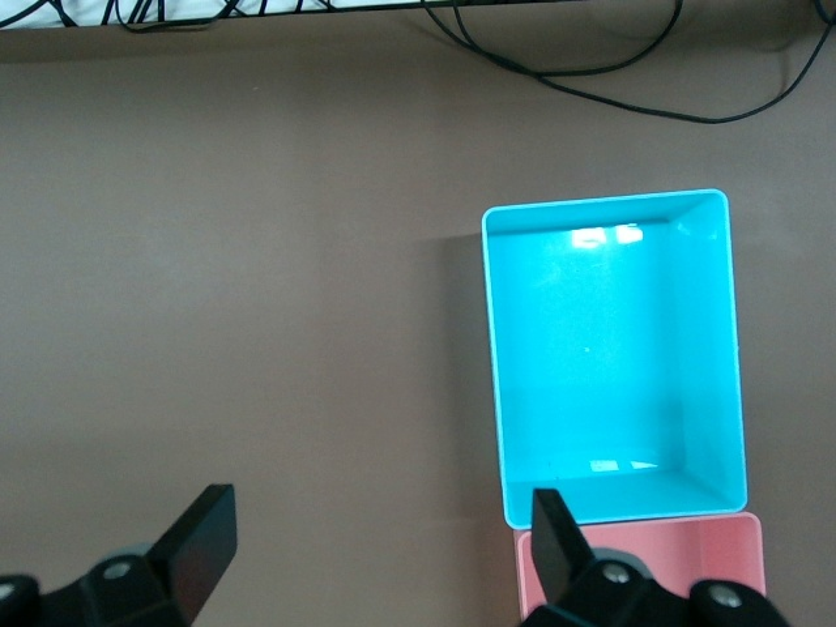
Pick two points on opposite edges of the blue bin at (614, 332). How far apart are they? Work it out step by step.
Actual span ≈ 25.0 cm
Opposite edges: (492, 368), (737, 349)
Span in the image = √((737 − 492)² + (368 − 349)²) = 246 px
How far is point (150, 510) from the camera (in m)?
0.60
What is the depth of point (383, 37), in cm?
59.1
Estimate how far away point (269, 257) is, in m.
0.60
